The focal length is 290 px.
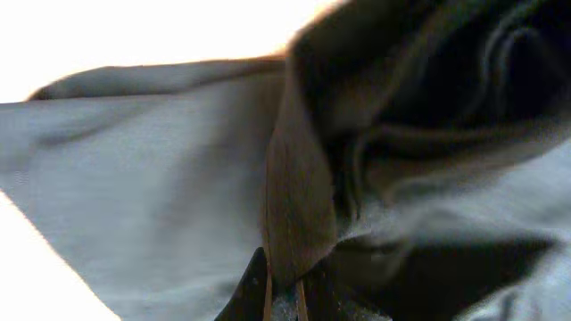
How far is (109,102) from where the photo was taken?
0.16 meters

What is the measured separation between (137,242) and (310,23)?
0.570 ft

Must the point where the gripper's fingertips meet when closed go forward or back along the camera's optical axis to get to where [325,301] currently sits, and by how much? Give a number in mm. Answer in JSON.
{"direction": "back", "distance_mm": 34}

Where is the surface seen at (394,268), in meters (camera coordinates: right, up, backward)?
(0.072, -0.072, -0.192)

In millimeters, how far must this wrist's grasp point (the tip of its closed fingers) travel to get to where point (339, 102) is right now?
81

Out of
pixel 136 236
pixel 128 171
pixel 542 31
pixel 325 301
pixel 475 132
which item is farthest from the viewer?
pixel 136 236

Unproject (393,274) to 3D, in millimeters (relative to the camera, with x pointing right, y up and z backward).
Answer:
(72, -76, -193)

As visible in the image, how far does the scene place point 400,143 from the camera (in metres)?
0.15

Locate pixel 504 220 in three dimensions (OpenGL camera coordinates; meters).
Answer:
(0.134, -0.037, -0.176)

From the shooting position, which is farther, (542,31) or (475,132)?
(475,132)

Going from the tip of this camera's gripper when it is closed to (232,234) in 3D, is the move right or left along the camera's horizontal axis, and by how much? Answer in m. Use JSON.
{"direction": "left", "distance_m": 0.033}

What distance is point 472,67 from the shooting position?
0.13m

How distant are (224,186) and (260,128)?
4.3 centimetres

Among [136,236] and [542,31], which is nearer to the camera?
[542,31]

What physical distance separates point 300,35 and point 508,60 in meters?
0.10

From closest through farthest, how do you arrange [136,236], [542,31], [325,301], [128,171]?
[325,301]
[542,31]
[128,171]
[136,236]

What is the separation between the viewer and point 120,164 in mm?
169

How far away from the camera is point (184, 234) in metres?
0.19

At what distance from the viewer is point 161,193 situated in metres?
0.18

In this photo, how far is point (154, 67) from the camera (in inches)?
5.84

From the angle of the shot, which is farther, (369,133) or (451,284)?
(451,284)

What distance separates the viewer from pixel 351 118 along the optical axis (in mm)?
142

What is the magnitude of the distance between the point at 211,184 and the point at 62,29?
109mm

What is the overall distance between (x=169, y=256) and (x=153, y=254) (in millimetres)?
12

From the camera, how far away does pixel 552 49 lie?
12.8 centimetres

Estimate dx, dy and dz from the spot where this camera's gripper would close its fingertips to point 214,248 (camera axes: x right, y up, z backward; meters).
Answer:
(-0.047, -0.024, -0.095)

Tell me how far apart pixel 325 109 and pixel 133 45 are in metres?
0.10
